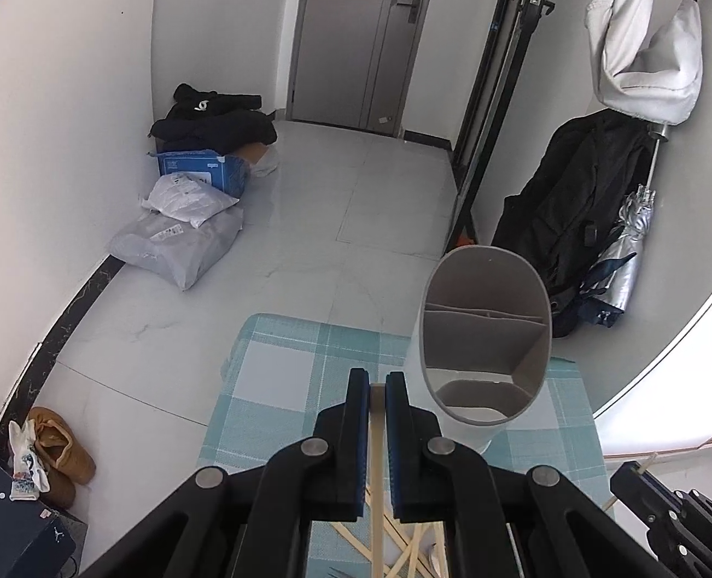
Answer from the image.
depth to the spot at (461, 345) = 0.250 m
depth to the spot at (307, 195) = 1.450 m
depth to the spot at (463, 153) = 1.977 m
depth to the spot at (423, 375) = 0.221 m
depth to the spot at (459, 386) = 0.228 m
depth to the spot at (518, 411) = 0.220 m
